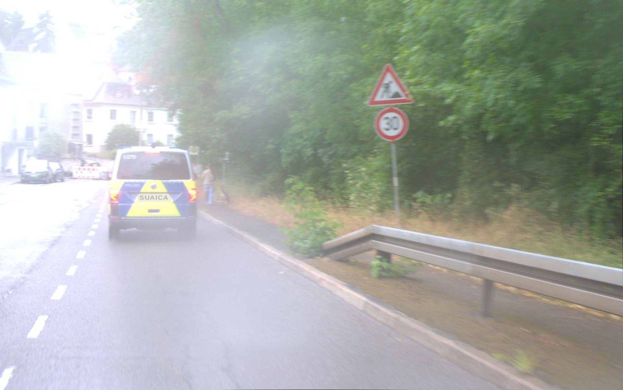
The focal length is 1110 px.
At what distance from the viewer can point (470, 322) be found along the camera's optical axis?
10.00 m

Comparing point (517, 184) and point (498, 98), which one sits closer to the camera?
point (498, 98)

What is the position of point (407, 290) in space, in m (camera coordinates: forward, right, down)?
(12.79, 1.13, 1.13)

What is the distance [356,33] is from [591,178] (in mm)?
10735

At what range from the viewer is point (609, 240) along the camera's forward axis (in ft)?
49.9

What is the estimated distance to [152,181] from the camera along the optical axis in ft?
73.3

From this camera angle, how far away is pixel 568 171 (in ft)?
53.0

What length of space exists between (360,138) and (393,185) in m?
5.01

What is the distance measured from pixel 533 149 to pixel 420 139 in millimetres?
3335

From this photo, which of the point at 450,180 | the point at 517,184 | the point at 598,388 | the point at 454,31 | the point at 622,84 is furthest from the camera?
the point at 450,180

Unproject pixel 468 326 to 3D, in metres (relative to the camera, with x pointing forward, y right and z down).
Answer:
(9.80, 1.40, 1.19)

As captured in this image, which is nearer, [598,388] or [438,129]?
[598,388]

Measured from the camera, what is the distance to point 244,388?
775 cm

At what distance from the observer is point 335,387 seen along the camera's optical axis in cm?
777

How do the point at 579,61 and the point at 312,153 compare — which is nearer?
the point at 579,61

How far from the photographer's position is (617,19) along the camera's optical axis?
1292 cm

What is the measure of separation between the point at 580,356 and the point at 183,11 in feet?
116

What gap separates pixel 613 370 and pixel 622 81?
20.2 feet

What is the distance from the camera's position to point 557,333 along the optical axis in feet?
31.3

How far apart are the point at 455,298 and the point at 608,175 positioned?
478 centimetres

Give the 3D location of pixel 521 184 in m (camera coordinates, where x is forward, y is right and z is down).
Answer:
(20.25, 3.87, -0.11)

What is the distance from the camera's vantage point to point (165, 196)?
22.4 meters

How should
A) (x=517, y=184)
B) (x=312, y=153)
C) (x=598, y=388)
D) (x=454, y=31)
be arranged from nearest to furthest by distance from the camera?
(x=598, y=388), (x=454, y=31), (x=517, y=184), (x=312, y=153)
